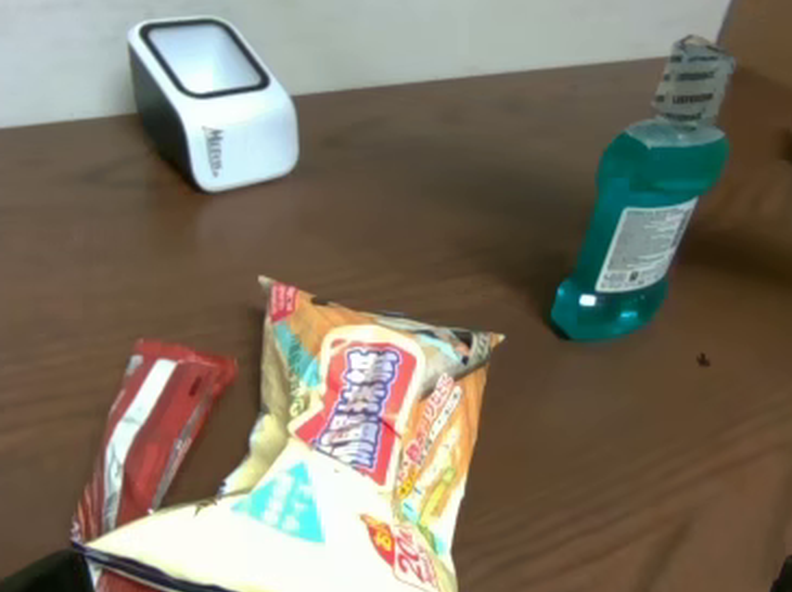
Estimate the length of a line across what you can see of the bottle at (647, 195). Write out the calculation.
True span: about 17.7 cm
Edges: (582, 339), (714, 49)
Span in the image = sqrt((714 - 582)^2 + (339 - 49)^2) = 319 px
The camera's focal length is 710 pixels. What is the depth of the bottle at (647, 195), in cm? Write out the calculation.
Distance = focal length * true span / span in the image = 710 * 17.7 / 319 = 39.4 cm
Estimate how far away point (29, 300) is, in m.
0.400
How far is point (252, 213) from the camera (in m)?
0.508
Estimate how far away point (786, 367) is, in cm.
45.3
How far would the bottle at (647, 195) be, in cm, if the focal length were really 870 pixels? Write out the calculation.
Distance = focal length * true span / span in the image = 870 * 17.7 / 319 = 48.3 cm
